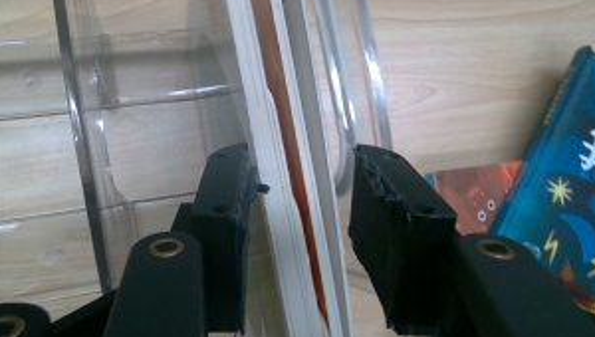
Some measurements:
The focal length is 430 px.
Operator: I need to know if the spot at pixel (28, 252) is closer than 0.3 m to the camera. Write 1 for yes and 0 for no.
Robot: 1
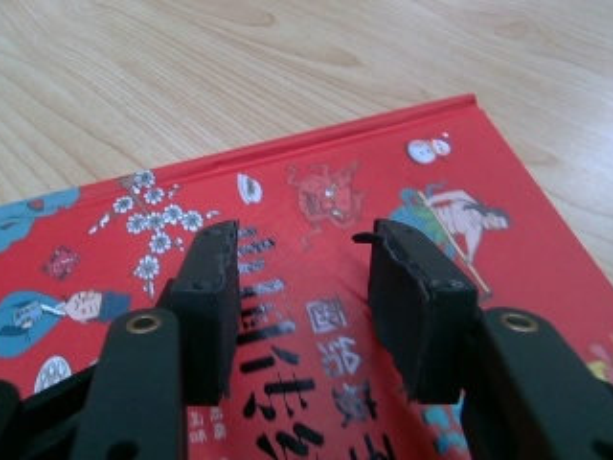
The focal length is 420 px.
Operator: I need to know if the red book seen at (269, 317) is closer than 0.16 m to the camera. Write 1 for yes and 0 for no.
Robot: 1
